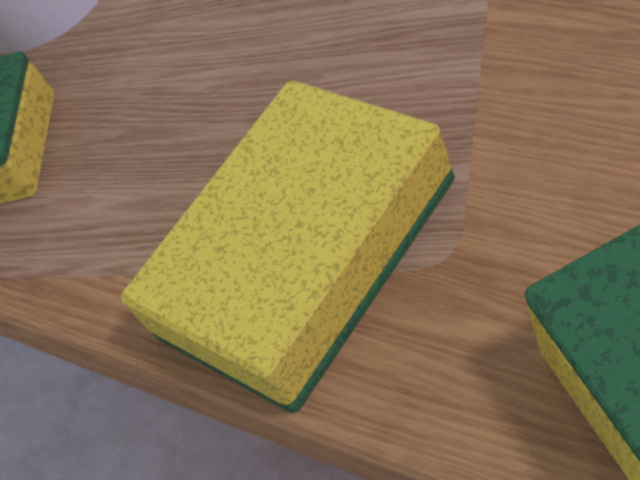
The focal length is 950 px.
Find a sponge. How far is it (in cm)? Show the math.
Pixel: (292, 240)
Opposite edges: (202, 364), (375, 106)
Span in the image = sqrt((375 - 202)^2 + (364 - 106)^2) = 311 px
Real span ≈ 11.4 cm
Depth = focal length * real span / span in the image = 950 * 11.4 / 311 = 34.8 cm
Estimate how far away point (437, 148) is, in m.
0.342
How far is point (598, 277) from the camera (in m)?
0.277
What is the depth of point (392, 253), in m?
0.341
